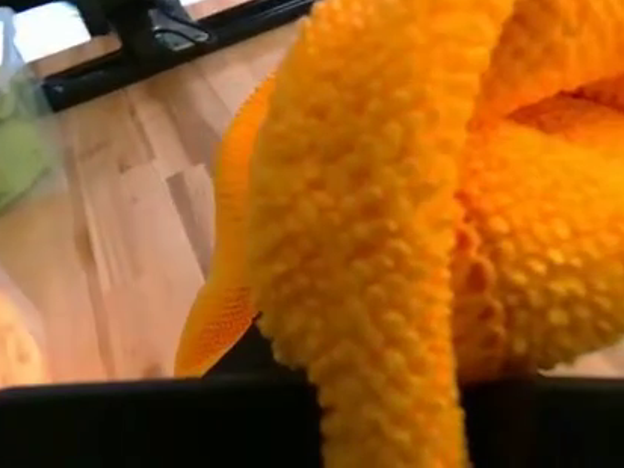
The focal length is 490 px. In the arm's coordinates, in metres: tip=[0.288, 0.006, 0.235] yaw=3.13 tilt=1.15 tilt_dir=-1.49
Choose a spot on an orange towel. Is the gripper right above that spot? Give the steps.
Orange towel: at (475, 197)
Spot straight below the gripper: (350, 280)
Offset right in the picture ≈ 0.020 m
Offset up in the picture ≈ -0.019 m, ignoring height (the point only appears above the landing spot because of the viewpoint)
Picture right, in the arm's axes = (cos(yaw), sin(yaw)) = (cos(3.13), sin(3.13)) = (-1.000, 0.012)
Picture up, in the arm's axes = (-sin(yaw), cos(yaw)) = (-0.012, -1.000)
Move = offset right × picture right + offset up × picture up = 0.020 × (-1.000, 0.012) + (-0.019) × (-0.012, -1.000) = (-0.020, 0.019) m
Goal = tip + move = (0.288, 0.006) + (-0.020, 0.019) = (0.268, 0.025) m
Length of the move = √((-0.020)² + 0.019²) = 0.028 m
Lined up (within 0.02 m)? 0.028 ≥ 0.02, so no
